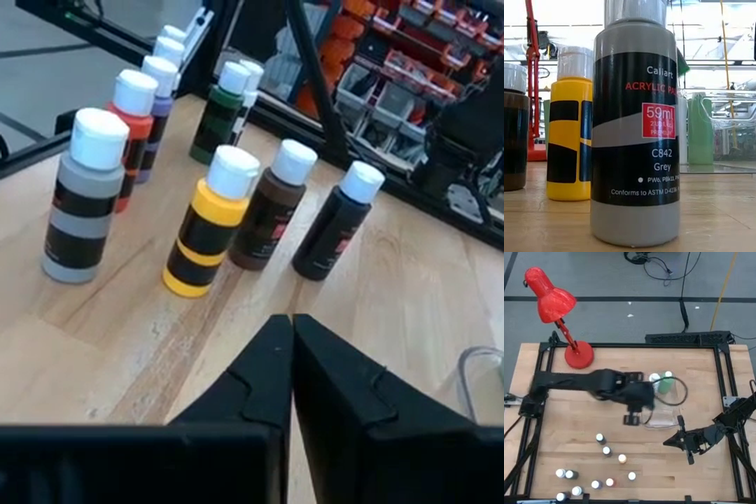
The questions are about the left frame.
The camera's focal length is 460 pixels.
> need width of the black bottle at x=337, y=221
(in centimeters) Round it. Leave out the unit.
3
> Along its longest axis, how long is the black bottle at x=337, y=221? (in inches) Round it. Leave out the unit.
4
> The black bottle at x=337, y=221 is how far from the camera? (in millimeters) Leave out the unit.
348
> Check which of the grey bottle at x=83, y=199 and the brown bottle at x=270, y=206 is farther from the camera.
brown bottle
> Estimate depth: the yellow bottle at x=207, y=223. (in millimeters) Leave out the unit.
268
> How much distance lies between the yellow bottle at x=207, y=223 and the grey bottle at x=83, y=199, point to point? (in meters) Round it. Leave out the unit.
0.07
